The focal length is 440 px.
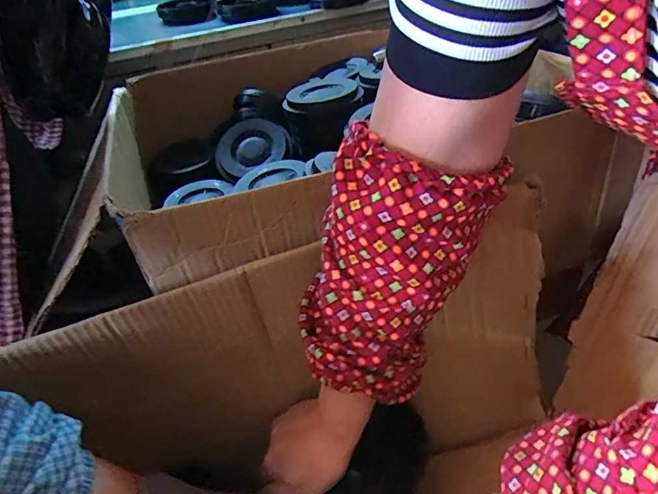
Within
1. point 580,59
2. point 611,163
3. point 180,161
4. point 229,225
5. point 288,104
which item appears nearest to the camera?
point 580,59

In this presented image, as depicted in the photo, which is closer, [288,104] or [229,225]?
[229,225]

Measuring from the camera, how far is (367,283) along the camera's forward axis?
12.35 inches

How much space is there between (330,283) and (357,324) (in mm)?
37

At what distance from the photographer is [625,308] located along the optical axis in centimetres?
46.7

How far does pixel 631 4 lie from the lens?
20.9 centimetres

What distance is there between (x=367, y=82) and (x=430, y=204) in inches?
18.28

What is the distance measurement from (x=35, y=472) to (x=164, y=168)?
59.5 cm

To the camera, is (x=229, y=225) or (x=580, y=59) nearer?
(x=580, y=59)

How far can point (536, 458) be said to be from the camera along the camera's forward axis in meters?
0.30

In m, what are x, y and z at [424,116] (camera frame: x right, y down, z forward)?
(0.057, -0.078, 0.262)

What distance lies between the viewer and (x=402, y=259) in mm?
292

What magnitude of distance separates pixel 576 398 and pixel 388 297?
340mm

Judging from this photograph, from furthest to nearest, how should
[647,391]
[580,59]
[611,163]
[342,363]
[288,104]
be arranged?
[288,104]
[611,163]
[647,391]
[342,363]
[580,59]

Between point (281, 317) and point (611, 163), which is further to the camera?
point (611, 163)

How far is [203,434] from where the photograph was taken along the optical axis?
1.513 feet

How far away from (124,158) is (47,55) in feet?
0.74

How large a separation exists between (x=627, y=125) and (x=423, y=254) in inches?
5.73

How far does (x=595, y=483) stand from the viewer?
0.855ft

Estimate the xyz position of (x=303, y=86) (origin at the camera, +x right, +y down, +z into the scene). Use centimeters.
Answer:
(-4.2, -26.8, 73.4)

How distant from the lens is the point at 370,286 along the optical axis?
1.029ft

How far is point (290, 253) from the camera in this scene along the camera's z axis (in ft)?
1.33

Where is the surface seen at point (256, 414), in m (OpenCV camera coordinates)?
(-0.079, 0.182, 0.478)
